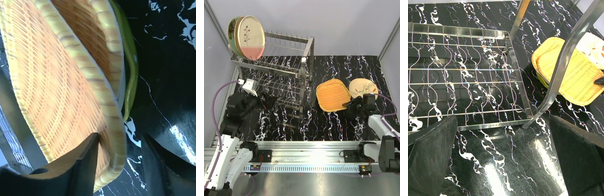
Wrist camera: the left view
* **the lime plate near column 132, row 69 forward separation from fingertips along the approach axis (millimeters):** 54
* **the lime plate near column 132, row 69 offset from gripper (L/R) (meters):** right: 0.011
